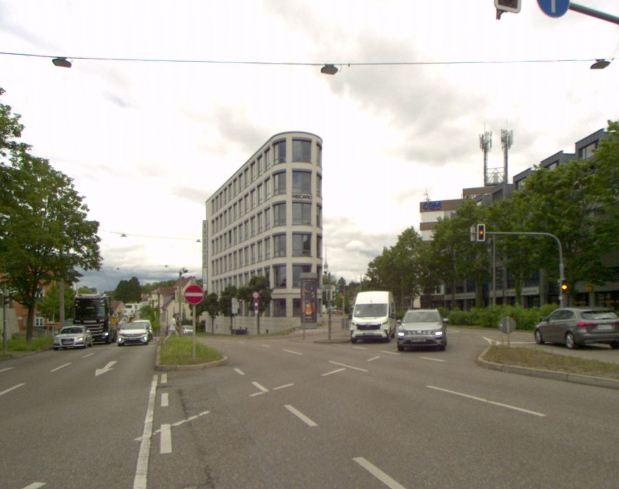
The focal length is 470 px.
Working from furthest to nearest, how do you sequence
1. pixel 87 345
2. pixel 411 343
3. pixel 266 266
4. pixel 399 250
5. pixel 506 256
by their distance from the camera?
pixel 399 250 > pixel 266 266 > pixel 506 256 > pixel 87 345 > pixel 411 343

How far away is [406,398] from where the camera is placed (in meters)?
8.32

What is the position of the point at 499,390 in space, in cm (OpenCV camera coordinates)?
(386, 294, 914)

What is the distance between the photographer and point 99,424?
281 inches

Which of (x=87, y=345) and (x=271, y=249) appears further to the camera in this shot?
(x=271, y=249)

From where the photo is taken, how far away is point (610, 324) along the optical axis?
50.4ft

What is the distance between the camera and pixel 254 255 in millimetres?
60875

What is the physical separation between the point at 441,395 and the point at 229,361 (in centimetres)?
935

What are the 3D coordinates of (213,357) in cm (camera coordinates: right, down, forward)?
(-313, 375, 1525)

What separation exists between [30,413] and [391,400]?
650 centimetres

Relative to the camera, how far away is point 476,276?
54776mm

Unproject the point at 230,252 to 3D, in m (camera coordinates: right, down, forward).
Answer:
(-11.65, 1.41, 70.96)

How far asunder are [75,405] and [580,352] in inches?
626

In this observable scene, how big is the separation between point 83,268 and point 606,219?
37510 mm

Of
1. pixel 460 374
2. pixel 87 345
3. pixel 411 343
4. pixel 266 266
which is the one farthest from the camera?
pixel 266 266

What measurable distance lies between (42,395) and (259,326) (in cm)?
4710

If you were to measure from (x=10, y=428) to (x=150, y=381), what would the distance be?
4.56 metres

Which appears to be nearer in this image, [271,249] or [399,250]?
[271,249]

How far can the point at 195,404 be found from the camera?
8562 millimetres

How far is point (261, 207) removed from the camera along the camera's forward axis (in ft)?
190

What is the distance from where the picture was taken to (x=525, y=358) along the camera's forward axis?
530 inches

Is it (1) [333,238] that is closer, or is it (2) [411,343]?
(2) [411,343]

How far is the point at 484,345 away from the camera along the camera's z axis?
20.2 metres
